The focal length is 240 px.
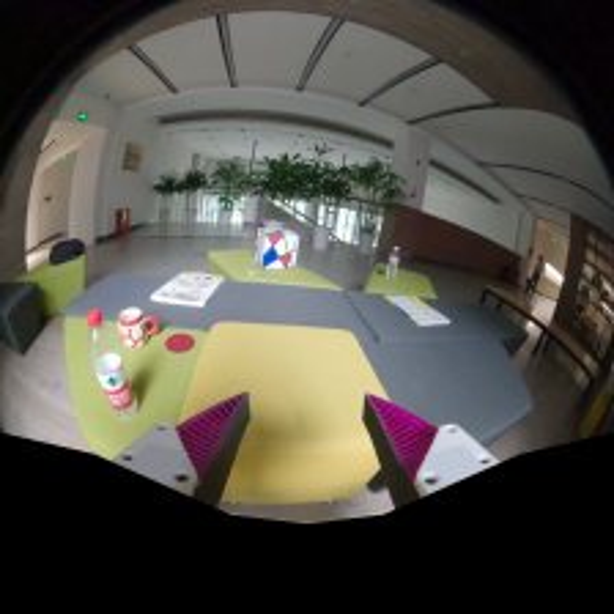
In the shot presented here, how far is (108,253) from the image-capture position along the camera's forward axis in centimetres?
272.9

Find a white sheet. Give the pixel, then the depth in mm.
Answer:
[418,311], 1110 mm

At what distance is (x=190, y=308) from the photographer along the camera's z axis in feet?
2.68

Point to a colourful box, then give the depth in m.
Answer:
(278, 250), 1.351 m

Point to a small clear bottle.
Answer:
(393, 261)

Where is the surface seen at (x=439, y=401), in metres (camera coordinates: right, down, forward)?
(0.359, 0.258, 0.540)

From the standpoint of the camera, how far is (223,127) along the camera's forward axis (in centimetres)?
483.3

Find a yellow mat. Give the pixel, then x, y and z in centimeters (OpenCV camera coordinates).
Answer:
(289, 385), at (-4.0, 17.0, 49.9)

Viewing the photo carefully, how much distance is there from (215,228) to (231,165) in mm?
1894

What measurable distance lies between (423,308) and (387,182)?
12.283ft

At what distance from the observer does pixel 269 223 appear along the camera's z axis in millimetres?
3924

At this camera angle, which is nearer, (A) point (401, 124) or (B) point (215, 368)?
(B) point (215, 368)

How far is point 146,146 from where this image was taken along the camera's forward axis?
3.76 meters

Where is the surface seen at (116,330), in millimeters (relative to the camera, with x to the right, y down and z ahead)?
(-627, 79, 594)

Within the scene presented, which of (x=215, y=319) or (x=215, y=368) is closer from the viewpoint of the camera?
(x=215, y=368)

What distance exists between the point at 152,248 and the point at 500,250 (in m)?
8.80

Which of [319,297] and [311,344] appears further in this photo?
[319,297]

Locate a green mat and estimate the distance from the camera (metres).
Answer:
(143, 371), 0.481 metres

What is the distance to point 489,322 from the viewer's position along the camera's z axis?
118.9 centimetres

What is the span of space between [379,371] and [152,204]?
6.94 metres

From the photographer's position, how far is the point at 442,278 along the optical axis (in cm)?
409.8

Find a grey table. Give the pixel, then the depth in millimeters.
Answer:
(261, 297), 1008 millimeters

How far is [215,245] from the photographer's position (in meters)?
3.66
